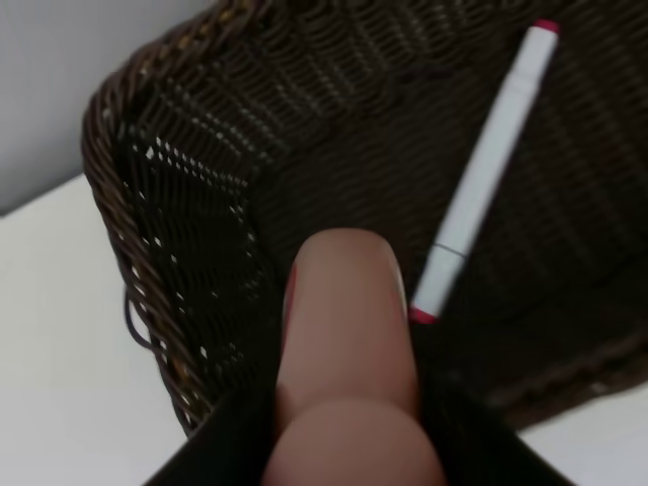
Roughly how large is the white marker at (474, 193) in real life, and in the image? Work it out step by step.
Real size ≈ 15.7 cm
Endpoints: (420, 322), (548, 20)
Size in the image = √((548 - 420)² + (322 - 20)²) = 328 px
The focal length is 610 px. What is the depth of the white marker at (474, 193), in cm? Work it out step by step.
Depth = focal length × real size / size in the image = 610 × 15.7 / 328 = 29.2 cm
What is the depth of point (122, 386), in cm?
35.5
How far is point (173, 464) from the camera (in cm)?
8.8
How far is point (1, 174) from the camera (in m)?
0.392
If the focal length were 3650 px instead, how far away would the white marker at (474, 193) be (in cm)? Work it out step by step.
Depth = focal length × real size / size in the image = 3650 × 15.7 / 328 = 174.7 cm
